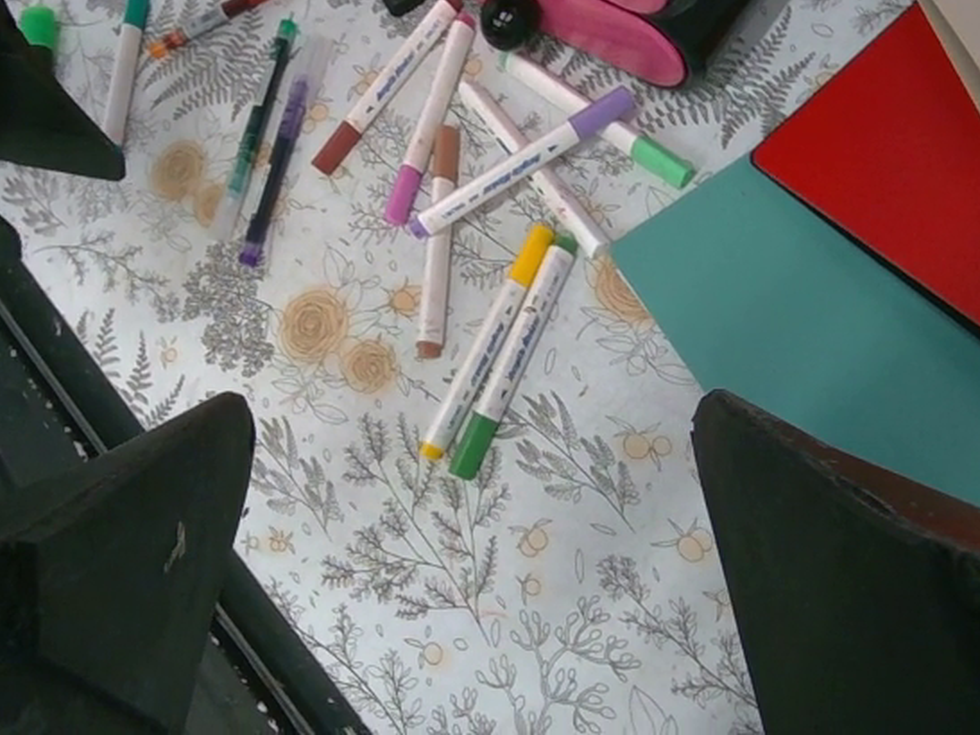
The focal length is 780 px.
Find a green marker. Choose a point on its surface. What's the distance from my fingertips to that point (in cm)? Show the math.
Where the fingertips would meet: at (472, 409), depth ~ 14.9 cm
Green marker: at (515, 359), depth ~ 35.9 cm
Ahead = object depth - fingertip depth = 35.9 - 14.9 = 21.0 cm
Right of the fingertips ~ 1.8 cm
Down from the fingertips ~ 0.3 cm
Straight-line distance = sqrt(ahead**2 + right**2 + down**2) = sqrt(21.0**2 + 1.8**2 + 0.3**2) = 21.1 cm
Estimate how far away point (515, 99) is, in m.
0.408
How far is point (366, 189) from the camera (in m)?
0.422
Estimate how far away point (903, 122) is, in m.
0.327
